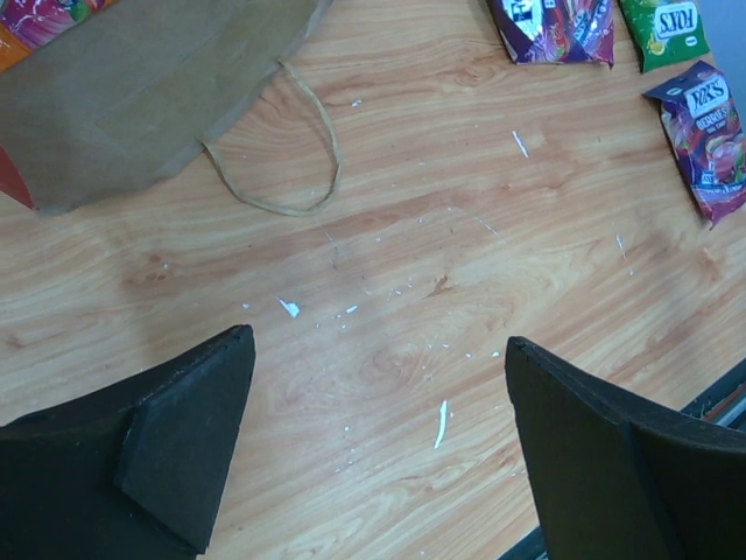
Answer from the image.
Sweeping left in the camera image, does the gripper travel away from or toward the purple packet near column 555, row 32?
(1) away from (2) toward
Answer: (1) away from
Suppose the picture is rotated 270 degrees clockwise. Is the purple packet near column 555, row 32 then in the bottom or top half?
(1) top (2) bottom
Answer: (1) top
